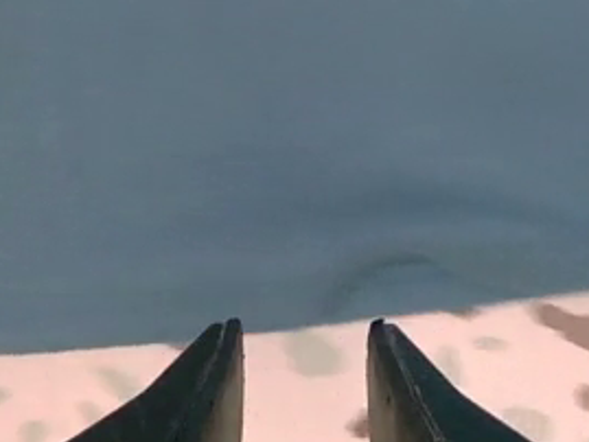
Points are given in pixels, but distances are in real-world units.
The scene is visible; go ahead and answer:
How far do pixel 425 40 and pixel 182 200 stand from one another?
80 millimetres

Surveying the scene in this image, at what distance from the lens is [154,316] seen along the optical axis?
256mm

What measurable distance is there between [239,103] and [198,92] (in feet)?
0.038

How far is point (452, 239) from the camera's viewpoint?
0.233 m

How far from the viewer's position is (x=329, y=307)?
9.67 inches

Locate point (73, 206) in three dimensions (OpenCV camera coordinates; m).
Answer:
(-0.063, -0.004, 0.248)

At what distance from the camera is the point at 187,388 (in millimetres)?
110

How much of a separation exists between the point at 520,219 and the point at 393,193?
3.4 centimetres

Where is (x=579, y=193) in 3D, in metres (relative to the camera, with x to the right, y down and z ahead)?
(0.074, -0.007, 0.223)

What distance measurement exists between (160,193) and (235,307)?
0.039 meters

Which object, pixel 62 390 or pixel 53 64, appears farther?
pixel 62 390

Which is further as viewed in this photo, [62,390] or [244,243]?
[62,390]

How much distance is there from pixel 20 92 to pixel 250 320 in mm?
91

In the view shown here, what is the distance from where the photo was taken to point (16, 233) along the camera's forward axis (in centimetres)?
25.4

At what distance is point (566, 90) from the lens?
21.4cm

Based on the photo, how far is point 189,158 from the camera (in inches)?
9.35

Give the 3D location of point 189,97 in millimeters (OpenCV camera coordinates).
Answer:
(-28, -33, 232)

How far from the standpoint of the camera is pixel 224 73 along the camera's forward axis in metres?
0.228

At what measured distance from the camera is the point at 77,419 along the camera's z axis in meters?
0.273

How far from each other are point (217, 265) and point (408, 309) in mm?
55
